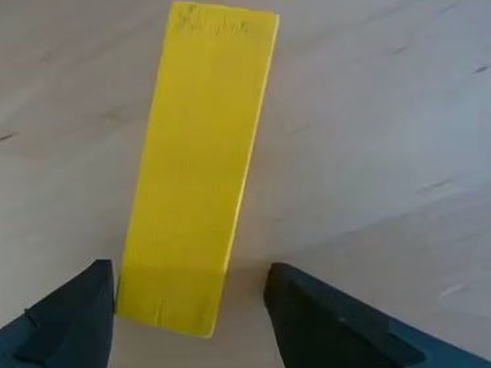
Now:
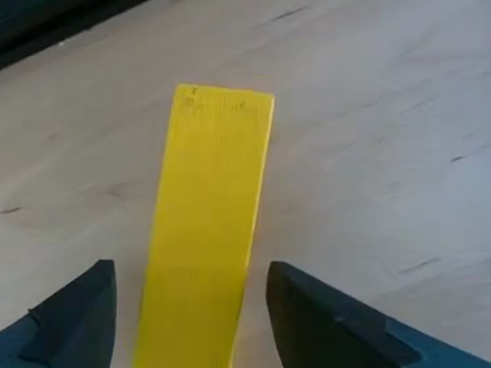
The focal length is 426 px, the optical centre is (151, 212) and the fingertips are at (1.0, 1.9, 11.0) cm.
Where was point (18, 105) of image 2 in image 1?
[6, 23]
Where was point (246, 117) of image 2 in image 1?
[247, 38]
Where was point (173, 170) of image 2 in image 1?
[164, 103]
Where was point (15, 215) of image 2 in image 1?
[6, 143]
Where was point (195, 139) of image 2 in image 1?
[190, 65]
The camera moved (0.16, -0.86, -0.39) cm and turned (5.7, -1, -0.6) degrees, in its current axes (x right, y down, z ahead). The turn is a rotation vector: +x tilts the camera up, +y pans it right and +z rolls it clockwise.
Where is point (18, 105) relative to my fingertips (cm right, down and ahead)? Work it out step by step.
Match in image 1: (6, 23)
Lens distortion: small
Corrected for the turn = (6, 23) rotated by (-5.7, 1, 0.6) degrees = (21, 71)
Parallax in y = 71 − 105 = -34 px
Pixels from centre = 71 − 212 = -141 px
Depth = (focal length × move down − pixels from centre × move ahead) ÷ parallax = (426 × (-0.86) − (-141) × (-0.39)) ÷ (-34) = (-366.36 − 54.99) ÷ (-34) = -421.35 ÷ (-34) = 12.4 cm
Right of the camera = (x − centre x) × depth ÷ focal length = (18 − 151) × 12.4 ÷ 426 = -3.9 cm
Down from the camera = (y − centre y) × depth ÷ focal length = (105 − 212) × 12.4 ÷ 426 = -3.1 cm
From the fingertips = (right, down, depth) − fingertips = (-3.9, -3.1, 12.4) − (1.0, 1.9, 11.0) = (-4.9, -5.0, 1.4) cm
Would the fingertips close on that exact spot? no
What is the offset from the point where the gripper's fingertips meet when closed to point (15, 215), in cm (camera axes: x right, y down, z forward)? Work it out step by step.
Match in image 1: (6, 143)
Lens distortion: small
Corrected for the turn = (6, 143) rotated by (-5.7, 1, 0.6) degrees = (16, 185)
Parallax in y = 185 − 215 = -30 px
Pixels from centre = 185 − 212 = -27 px
Depth = (focal length × move down − pixels from centre × move ahead) ÷ parallax = (426 × (-0.86) − (-27) × (-0.39)) ÷ (-30) = (-366.36 − 10.53) ÷ (-30) = -376.89 ÷ (-30) = 12.6 cm
Right of the camera = (x − centre x) × depth ÷ focal length = (15 − 151) × 12.6 ÷ 426 = -4.0 cm
Down from the camera = (y − centre y) × depth ÷ focal length = (215 − 212) × 12.6 ÷ 426 = 0.1 cm
From the fingertips = (right, down, depth) − fingertips = (-4.0, 0.1, 12.6) − (1.0, 1.9, 11.0) = (-5.0, -1.8, 1.6) cm
Would the fingertips close on that exact spot? no
